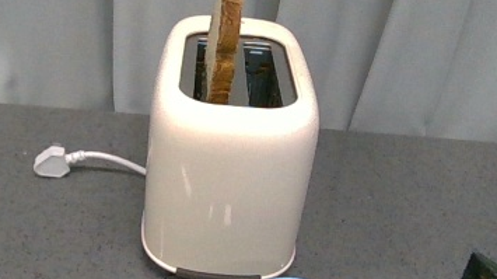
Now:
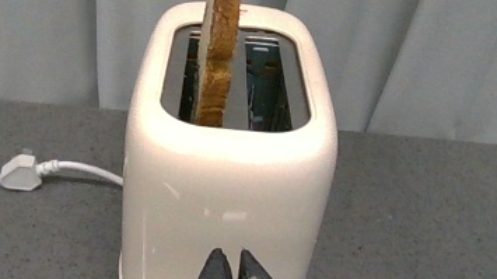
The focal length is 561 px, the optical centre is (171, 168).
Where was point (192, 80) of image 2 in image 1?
[201, 78]
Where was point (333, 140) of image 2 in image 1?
[317, 117]
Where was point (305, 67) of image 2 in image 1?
[293, 64]
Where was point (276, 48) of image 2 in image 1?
[269, 51]
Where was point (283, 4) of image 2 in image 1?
[274, 17]
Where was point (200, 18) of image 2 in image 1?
[207, 27]
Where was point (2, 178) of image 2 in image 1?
[36, 166]
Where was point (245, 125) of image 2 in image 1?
[246, 104]
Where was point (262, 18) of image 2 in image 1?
[256, 28]
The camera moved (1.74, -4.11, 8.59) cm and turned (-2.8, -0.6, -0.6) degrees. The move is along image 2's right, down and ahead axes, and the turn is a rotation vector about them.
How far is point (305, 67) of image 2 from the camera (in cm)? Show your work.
Match in image 1: (293, 64)
Lens distortion: small
With the camera's turn undone = (293, 64) rotated by (2.8, 0.6, 0.6) degrees = (302, 36)
Shift in y = 36 - 67 = -31 px
Pixels from centre = 36 - 168 = -132 px
Depth = (focal length · move down - pixels from centre · move ahead) / shift = (561 · (-4.11) - (-132) · 8.59) / (-31) = (-2305.71 - (-1133.88)) / (-31) = -1171.83 / (-31) = 37.8 cm
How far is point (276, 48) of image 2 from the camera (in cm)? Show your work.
Match in image 1: (269, 51)
Lens distortion: small
With the camera's turn undone = (269, 51) rotated by (2.8, 0.6, 0.6) degrees = (278, 23)
Shift in y = 23 - 48 = -25 px
Pixels from centre = 23 - 168 = -145 px
Depth = (focal length · move down - pixels from centre · move ahead) / shift = (561 · (-4.11) - (-145) · 8.59) / (-25) = (-2305.71 - (-1245.55)) / (-25) = -1060.16 / (-25) = 42.4 cm
